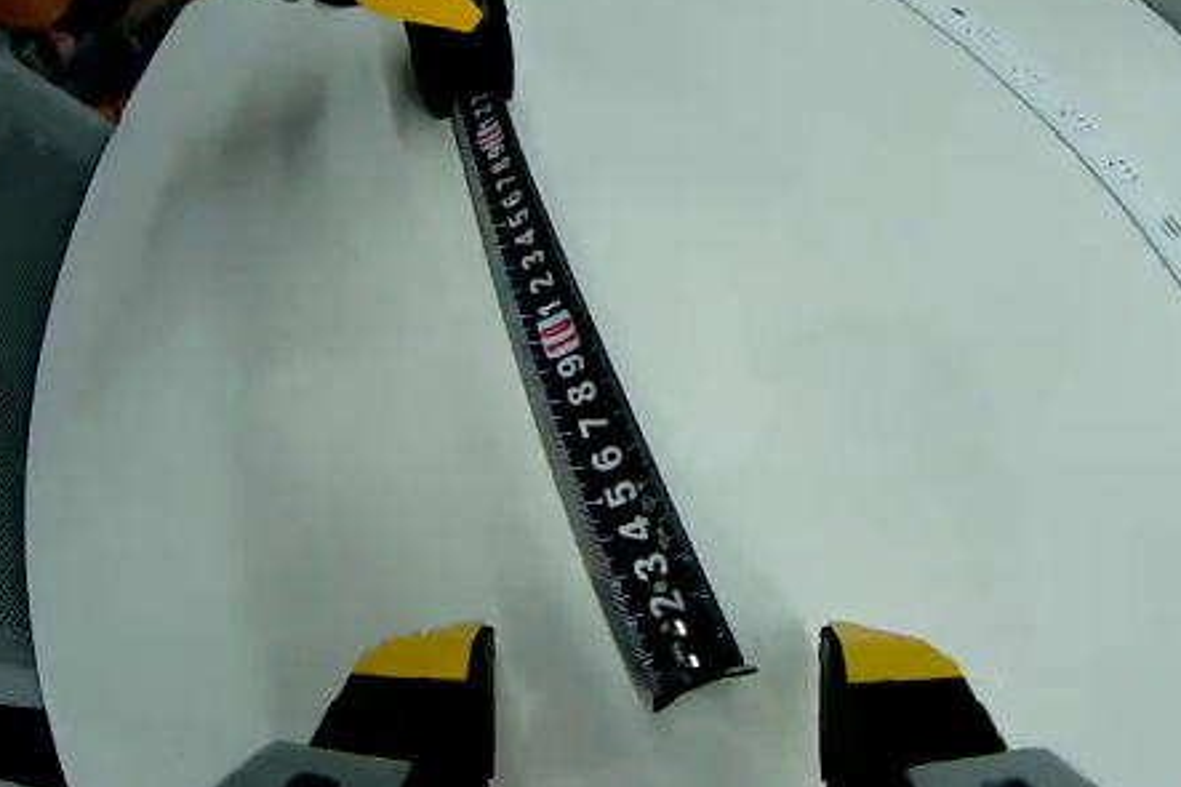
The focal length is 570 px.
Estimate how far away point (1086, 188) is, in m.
0.221
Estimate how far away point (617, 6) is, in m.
0.270
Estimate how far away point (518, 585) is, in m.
0.139
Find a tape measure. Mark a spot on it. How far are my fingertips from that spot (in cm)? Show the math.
Where the fingertips would meet: at (680, 625), depth ≈ 12.5 cm
Tape measure: at (638, 553), depth ≈ 13.0 cm
Forward = object depth - fingertip depth = 13.0 - 12.5 = 0.5 cm
Right of the fingertips ≈ -1.0 cm
Down from the fingertips ≈ -1.7 cm
Distance = √(forward² + right² + down²) = √(0.5² + (-1.0)² + (-1.7)²) = 2.0 cm
